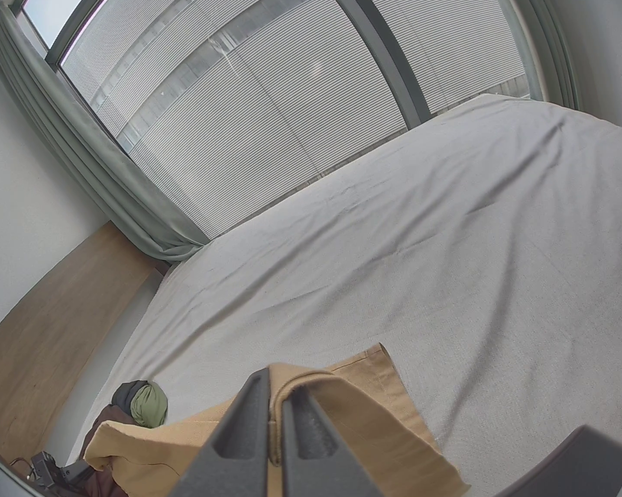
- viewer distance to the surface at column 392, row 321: 0.323 m
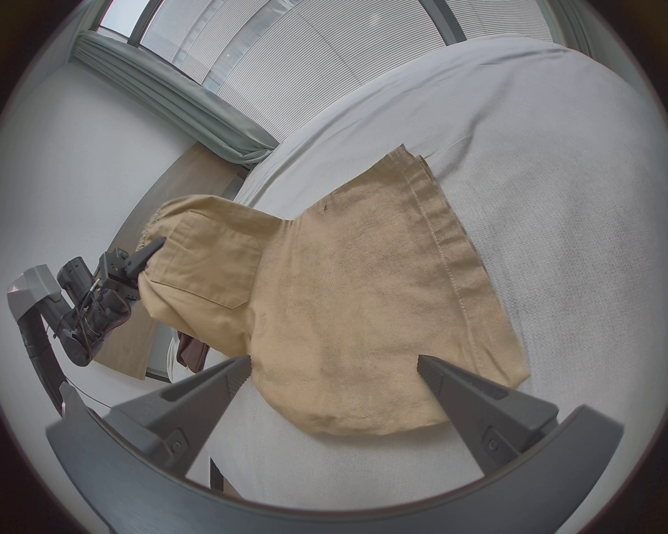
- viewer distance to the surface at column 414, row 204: 0.156 m
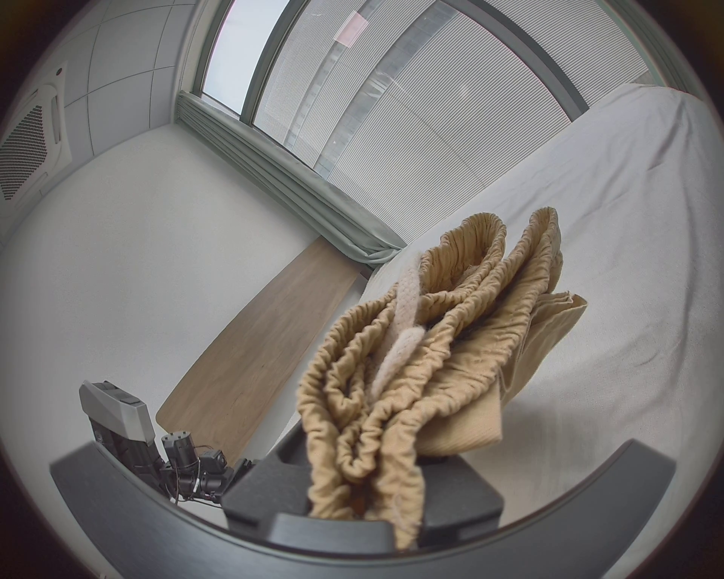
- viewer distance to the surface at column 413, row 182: 1.068 m
